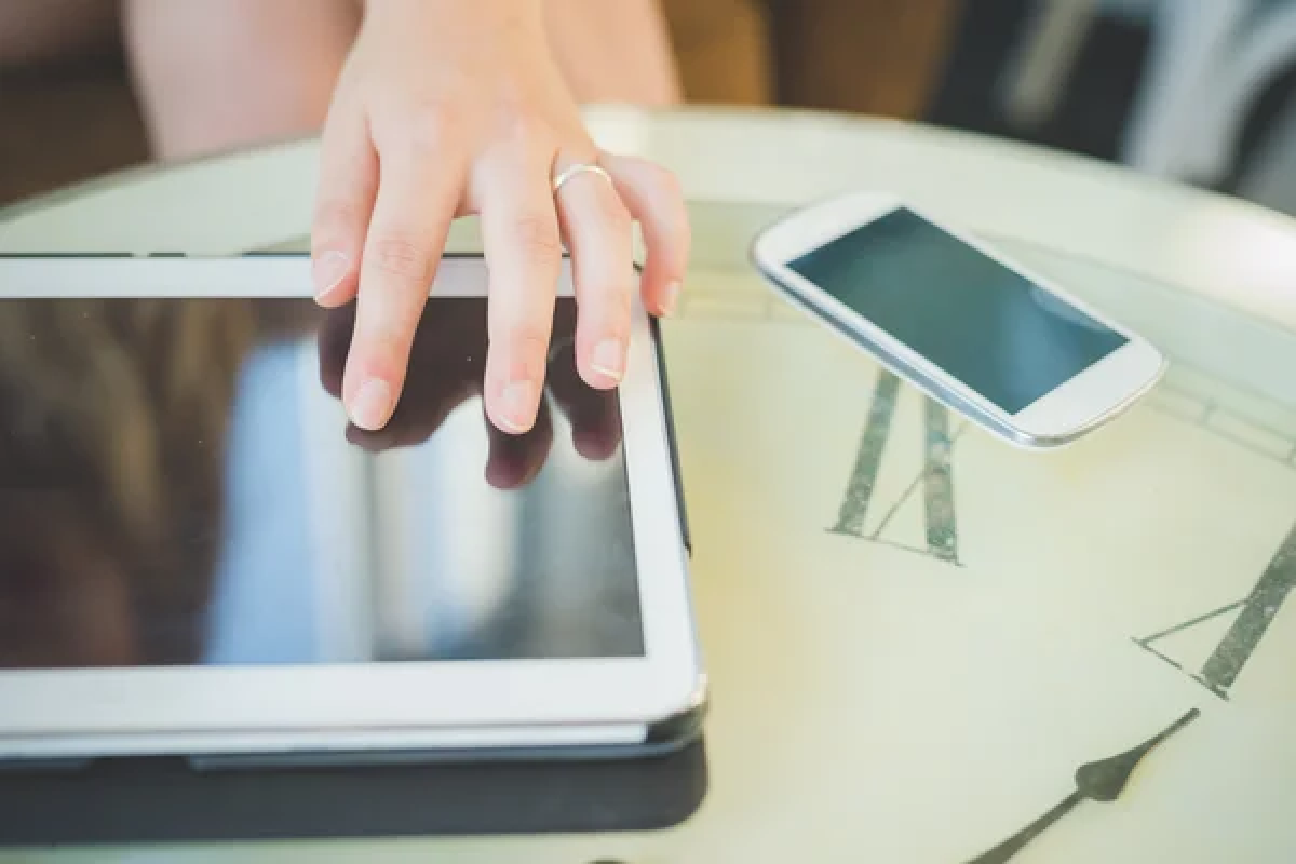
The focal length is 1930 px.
Could you estimate how far the white smartphone is from the camera? I need it in inches. Round it. Tell me briefly.
Answer: That's 22 inches.
Estimate the distance from the camera to the smartphone screen located at <957, 307>. I need it in inches. Round it. Tell me briefly.
Answer: Somewhere near 22 inches.
Distance of the point at <536, 415> from the lens? I need it in inches. Round it. Tell me briefly.
Answer: The point at <536, 415> sits about 20 inches away.
Depth to the point at <119, 407>, please. I need it in inches. Round it. Tell me briefly.
Answer: Roughly 20 inches.
What's the camera's distance to the point at <940, 465>? I need it in inches. Round it. Tell me briefly.
Answer: Estimated at 22 inches.
Where along the depth axis is the point at <947, 329>, counting from the camera? I need it in inches. Round it. Tell me briefly.
Answer: Estimated at 22 inches.
